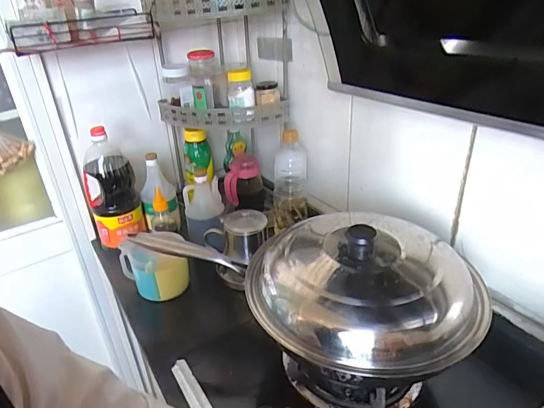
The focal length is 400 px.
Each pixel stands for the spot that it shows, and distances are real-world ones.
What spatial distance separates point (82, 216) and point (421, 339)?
826 millimetres

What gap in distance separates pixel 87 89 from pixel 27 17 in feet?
0.635

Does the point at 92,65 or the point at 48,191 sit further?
the point at 48,191

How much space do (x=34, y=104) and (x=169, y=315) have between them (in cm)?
60.3

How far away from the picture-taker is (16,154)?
0.842m

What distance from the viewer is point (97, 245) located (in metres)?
0.971

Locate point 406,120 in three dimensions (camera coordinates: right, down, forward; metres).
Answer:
(0.240, -0.150, 0.742)

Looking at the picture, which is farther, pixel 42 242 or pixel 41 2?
pixel 42 242

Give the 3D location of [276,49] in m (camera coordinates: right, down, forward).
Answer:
(0.008, -0.346, 0.900)

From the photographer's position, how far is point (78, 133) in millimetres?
901

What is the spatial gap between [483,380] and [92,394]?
1.663ft

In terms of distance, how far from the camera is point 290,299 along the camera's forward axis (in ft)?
1.802

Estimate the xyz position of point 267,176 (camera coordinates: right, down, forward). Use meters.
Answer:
(-0.015, -0.082, 1.179)

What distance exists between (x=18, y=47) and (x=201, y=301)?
675 mm

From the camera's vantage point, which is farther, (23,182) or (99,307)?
(99,307)

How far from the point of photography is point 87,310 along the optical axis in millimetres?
1012

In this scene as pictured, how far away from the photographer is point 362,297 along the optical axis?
0.480 m

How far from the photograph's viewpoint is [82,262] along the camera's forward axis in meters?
0.995

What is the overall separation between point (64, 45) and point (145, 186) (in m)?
0.342

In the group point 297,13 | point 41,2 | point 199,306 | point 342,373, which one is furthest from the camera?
point 199,306

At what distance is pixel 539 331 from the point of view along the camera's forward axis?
0.616 metres

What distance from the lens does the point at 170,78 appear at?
87.7 cm

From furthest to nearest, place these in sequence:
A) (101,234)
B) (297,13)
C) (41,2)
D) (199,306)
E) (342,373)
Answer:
(199,306) → (101,234) → (297,13) → (41,2) → (342,373)
